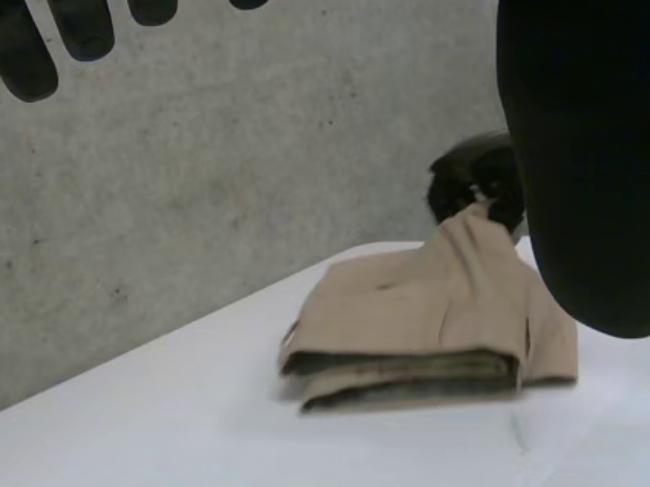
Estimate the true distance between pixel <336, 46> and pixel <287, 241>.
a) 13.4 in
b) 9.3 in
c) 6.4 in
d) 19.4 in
a)
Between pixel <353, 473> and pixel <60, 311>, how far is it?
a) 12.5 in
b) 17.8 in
b)
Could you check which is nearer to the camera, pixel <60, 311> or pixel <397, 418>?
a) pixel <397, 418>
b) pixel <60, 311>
a)
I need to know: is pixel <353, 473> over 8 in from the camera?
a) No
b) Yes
b)
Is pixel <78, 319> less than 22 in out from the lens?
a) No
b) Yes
a)
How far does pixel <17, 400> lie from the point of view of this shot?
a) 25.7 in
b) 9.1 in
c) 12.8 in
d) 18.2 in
a)
